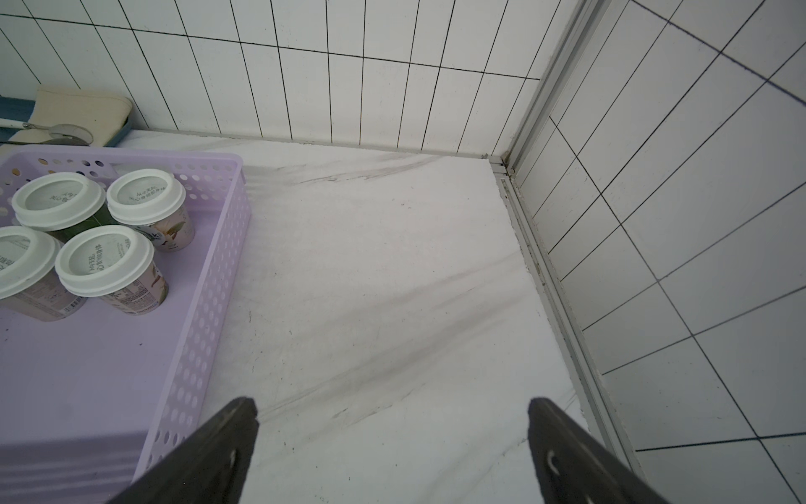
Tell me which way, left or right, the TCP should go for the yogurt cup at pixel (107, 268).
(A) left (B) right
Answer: A
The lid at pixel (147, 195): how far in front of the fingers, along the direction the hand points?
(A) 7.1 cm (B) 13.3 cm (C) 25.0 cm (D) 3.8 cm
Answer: C
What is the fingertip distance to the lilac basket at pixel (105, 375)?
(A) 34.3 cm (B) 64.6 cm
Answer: A
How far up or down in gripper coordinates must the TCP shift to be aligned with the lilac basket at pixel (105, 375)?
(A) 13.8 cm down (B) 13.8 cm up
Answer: A
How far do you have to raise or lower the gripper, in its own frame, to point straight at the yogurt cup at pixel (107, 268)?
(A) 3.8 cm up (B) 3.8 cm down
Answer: B
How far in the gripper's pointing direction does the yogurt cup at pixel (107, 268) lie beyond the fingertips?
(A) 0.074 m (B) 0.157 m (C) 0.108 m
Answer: B
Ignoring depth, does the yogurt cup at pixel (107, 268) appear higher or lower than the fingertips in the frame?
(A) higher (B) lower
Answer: A
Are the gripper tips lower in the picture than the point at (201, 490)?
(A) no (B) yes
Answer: A
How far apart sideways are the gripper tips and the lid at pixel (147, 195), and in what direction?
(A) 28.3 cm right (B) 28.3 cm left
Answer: B
